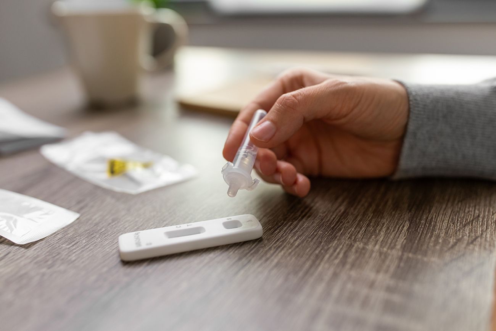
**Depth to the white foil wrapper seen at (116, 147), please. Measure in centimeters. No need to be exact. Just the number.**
41

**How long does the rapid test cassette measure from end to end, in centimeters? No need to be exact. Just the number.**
7

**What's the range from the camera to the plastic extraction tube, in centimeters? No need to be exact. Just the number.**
31

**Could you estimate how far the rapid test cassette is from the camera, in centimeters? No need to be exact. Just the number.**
29

